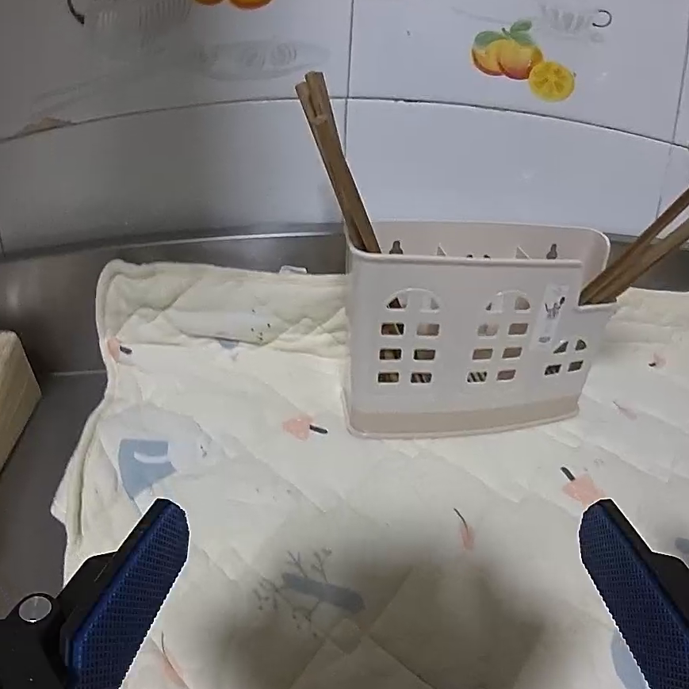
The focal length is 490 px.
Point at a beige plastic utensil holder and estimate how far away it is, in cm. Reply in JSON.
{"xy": [468, 331], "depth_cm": 30.6}
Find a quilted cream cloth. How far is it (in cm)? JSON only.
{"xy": [385, 675], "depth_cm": 20.7}
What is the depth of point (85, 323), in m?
0.373
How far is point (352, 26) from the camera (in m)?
0.307
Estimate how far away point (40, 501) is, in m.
0.277
